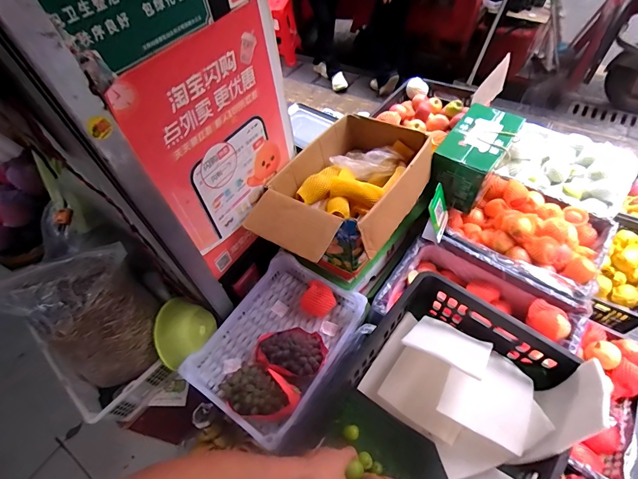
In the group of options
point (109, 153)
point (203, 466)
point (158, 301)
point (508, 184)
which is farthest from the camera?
point (508, 184)

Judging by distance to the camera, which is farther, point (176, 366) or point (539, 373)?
point (176, 366)

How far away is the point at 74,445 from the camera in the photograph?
167.2cm

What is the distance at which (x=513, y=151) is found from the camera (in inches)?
53.20

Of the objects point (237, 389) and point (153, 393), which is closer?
point (237, 389)

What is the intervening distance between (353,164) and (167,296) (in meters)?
0.72

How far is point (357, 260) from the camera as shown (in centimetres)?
103.6

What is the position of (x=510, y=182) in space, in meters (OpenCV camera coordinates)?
(0.676, -0.199, 1.230)

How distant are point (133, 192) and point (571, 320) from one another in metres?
1.12

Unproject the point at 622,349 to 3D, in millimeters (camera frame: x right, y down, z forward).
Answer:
(1021, 371, 1175)

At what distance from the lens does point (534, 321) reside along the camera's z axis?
39.21 inches

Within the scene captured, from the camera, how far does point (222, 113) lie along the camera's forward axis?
777 millimetres

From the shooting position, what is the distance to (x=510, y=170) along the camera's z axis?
1334 millimetres

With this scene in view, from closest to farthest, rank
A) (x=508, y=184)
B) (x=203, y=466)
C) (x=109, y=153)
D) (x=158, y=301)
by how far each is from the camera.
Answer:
(x=203, y=466) → (x=109, y=153) → (x=158, y=301) → (x=508, y=184)

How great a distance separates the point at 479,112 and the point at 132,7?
1054 mm

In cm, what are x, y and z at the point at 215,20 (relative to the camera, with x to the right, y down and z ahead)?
(-19.6, -41.3, 65.8)

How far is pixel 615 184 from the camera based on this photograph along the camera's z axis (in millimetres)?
1225

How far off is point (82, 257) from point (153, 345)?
301mm

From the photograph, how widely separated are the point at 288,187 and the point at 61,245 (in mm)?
661

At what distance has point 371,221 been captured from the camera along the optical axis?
35.46 inches

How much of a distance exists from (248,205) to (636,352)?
1.34 metres

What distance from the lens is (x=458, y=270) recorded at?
1.13 meters

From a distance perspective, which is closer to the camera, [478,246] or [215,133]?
[215,133]
